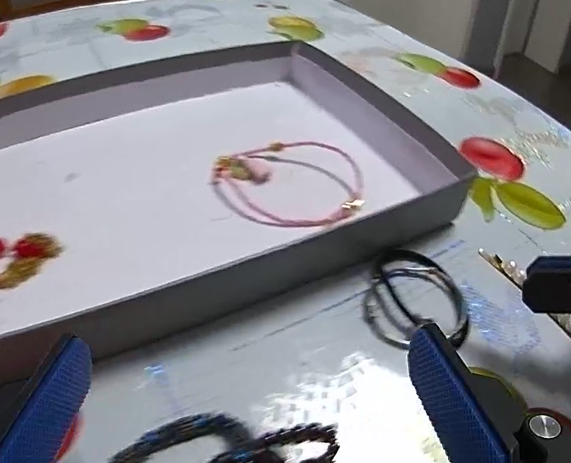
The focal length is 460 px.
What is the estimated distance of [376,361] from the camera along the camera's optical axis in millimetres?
185

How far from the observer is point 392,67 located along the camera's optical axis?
16.55 inches

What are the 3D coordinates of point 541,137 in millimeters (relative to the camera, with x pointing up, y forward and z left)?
(81, 354, -229)

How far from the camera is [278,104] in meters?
0.327

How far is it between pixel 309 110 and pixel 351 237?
6.17 inches

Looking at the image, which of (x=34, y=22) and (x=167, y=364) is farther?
(x=34, y=22)

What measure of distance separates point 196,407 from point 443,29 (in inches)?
95.39

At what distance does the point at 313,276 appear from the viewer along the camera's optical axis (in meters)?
0.207

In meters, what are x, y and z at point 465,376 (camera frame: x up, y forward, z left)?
(-0.032, 0.092, -0.040)

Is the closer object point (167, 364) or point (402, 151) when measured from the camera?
point (167, 364)

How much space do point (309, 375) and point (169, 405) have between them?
0.057 m

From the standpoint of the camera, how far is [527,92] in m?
2.448

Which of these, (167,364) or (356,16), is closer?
(167,364)

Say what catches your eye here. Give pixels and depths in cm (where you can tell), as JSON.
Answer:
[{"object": "pink cord bracelet", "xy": [296, 186]}, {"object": "grey tray", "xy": [178, 311], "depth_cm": 17.1}]

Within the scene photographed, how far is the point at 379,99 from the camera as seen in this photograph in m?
0.285

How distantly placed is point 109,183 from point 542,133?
1.169 feet

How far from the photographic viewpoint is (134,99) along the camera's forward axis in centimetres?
29.9

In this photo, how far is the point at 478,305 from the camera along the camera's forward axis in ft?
0.691
